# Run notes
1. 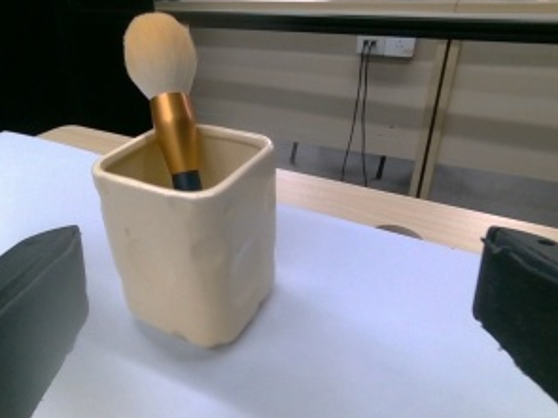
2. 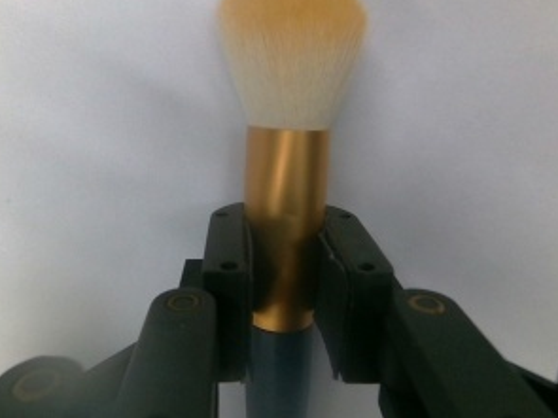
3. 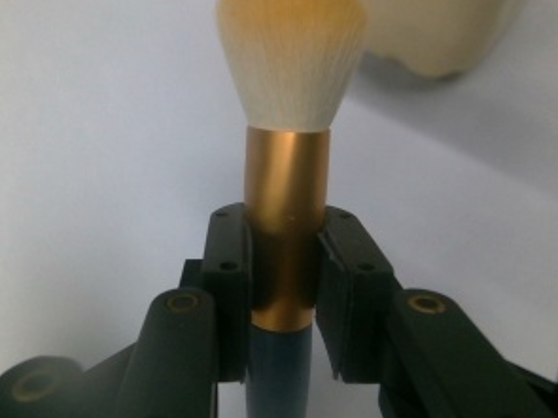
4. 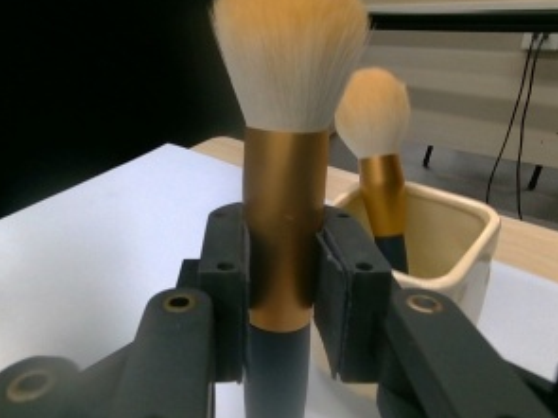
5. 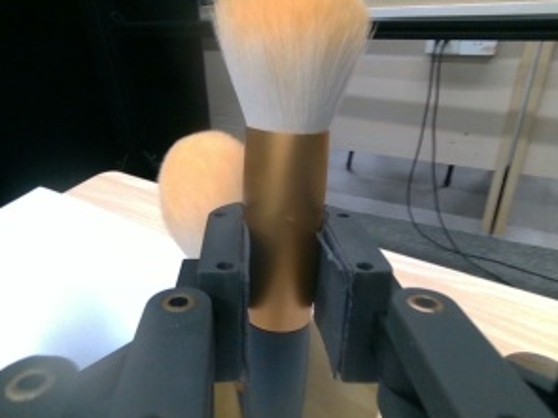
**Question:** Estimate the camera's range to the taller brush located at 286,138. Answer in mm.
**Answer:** 82 mm

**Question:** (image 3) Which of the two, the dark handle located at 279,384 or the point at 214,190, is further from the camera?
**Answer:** the point at 214,190

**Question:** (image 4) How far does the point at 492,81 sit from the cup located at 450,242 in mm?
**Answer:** 1255 mm

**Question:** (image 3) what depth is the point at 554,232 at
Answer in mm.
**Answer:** 168 mm

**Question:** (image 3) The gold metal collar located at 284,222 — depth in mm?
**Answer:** 75 mm

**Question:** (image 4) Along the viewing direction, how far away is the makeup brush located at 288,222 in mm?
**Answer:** 78 mm

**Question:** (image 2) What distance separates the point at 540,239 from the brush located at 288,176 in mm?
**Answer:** 77 mm

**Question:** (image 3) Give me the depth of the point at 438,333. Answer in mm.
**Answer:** 60 mm

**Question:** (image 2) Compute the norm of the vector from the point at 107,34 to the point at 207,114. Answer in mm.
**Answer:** 31 mm

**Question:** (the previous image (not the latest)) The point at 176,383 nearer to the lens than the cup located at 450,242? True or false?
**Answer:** true

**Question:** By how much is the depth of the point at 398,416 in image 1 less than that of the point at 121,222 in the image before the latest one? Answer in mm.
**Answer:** 238 mm

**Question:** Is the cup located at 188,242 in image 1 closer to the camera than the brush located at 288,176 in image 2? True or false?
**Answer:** false

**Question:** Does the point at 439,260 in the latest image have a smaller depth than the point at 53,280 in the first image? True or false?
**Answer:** false

